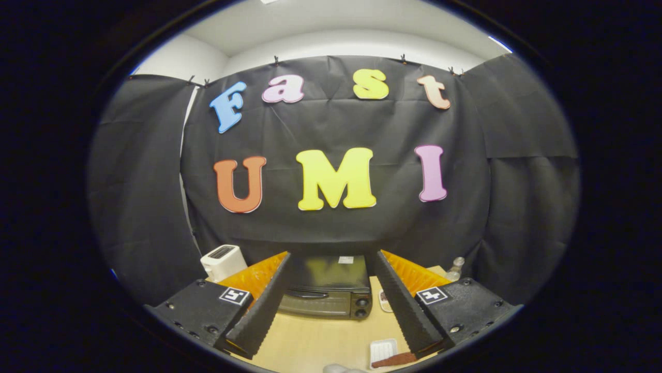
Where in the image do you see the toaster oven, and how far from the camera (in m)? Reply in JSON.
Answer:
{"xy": [326, 290], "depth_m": 0.358}

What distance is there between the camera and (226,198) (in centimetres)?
72.7

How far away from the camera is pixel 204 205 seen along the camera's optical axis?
71.0cm

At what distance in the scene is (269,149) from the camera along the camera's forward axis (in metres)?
0.738

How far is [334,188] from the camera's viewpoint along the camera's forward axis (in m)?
0.739

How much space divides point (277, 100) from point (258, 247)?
87.0cm

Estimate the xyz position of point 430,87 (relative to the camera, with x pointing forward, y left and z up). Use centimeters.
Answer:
(66.1, -54.6, 67.4)

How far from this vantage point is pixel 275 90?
2.354 ft

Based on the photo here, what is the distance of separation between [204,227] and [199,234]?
85 millimetres

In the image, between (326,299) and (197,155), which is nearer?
(326,299)

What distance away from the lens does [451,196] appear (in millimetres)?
695

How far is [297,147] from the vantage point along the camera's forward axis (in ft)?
2.432

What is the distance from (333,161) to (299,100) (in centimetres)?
41.9

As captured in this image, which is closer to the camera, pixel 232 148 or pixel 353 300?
pixel 353 300

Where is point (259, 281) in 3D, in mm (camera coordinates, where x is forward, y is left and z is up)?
(88, 52, -73)

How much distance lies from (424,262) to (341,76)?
4.042 feet

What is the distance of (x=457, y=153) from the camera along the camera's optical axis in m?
0.682

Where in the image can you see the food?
[395,359]
